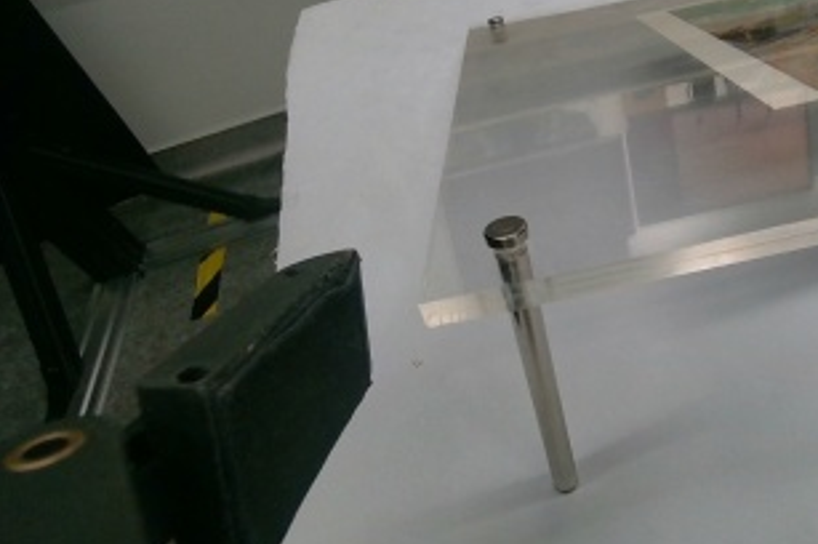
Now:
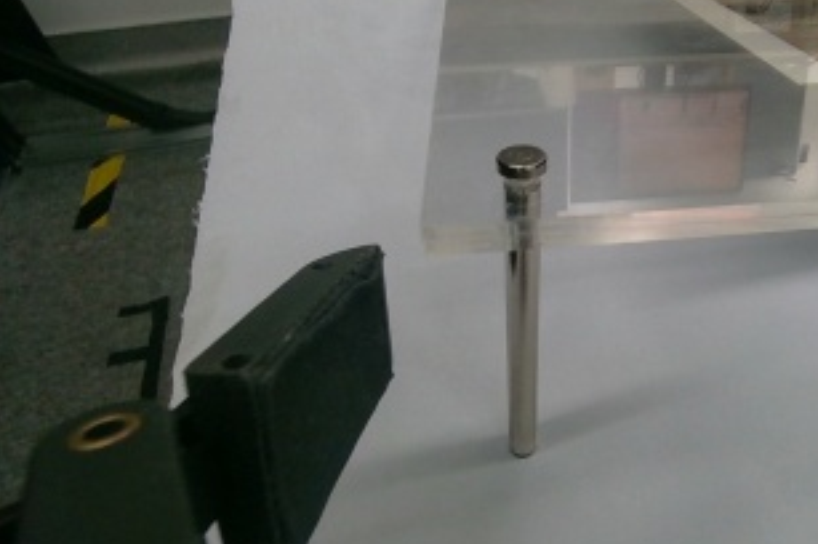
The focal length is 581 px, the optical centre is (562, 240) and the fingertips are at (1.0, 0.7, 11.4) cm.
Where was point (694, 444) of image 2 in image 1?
[733, 464]
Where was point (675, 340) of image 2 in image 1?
[710, 363]
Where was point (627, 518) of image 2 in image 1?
[669, 543]
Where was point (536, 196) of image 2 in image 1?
[525, 260]
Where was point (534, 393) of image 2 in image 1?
[564, 432]
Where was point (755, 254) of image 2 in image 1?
[809, 261]
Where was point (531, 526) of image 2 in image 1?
out of view
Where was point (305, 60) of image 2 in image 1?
[350, 149]
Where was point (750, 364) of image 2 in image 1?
[789, 379]
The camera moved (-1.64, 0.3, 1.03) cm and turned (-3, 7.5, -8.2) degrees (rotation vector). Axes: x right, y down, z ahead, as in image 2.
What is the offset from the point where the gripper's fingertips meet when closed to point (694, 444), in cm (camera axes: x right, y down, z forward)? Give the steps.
Match in image 1: (733, 464)
Lens distortion: small
Without the rotation = (733, 464) rotated by (3, -7.5, 8.2) degrees = (621, 440)
Disparity in x = 621 - 694 = -73 px
Pixels from centre = 621 - 562 = 59 px
Depth = (focal length × move right - pixels from centre × move ahead) / disparity = (581 × (-1.64) - 59 × 1.03) / (-73) = (-952.84 - 60.77) / (-73) = -1013.61 / (-73) = 13.9 cm
Right of the camera = (x - centre x) × depth / focal length = (694 - 562) × 13.9 / 581 = 3.2 cm
Down from the camera = (y - centre y) × depth / focal length = (444 - 240) × 13.9 / 581 = 4.9 cm
Offset = (right, down, depth) - fingertips = (3.2, 4.9, 13.9) - (1.0, 0.7, 11.4) = (2.2, 4.2, 2.5) cm
Between the fingers? no
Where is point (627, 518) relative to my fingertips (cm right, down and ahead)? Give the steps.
Match in image 1: (669, 543)
Lens distortion: small
Without the rotation = (669, 543) rotated by (3, -7.5, 8.2) degrees = (550, 509)
Disparity in x = 550 - 627 = -77 px
Pixels from centre = 550 - 562 = -12 px
Depth = (focal length × move right - pixels from centre × move ahead) / disparity = (581 × (-1.64) - (-12) × 1.03) / (-77) = (-952.84 - (-12.36)) / (-77) = -940.48 / (-77) = 12.2 cm
Right of the camera = (x - centre x) × depth / focal length = (627 - 562) × 12.2 / 581 = 1.4 cm
Down from the camera = (y - centre y) × depth / focal length = (518 - 240) × 12.2 / 581 = 5.8 cm
Offset = (right, down, depth) - fingertips = (1.4, 5.8, 12.2) - (1.0, 0.7, 11.4) = (0.4, 5.1, 0.8) cm
Between the fingers? no
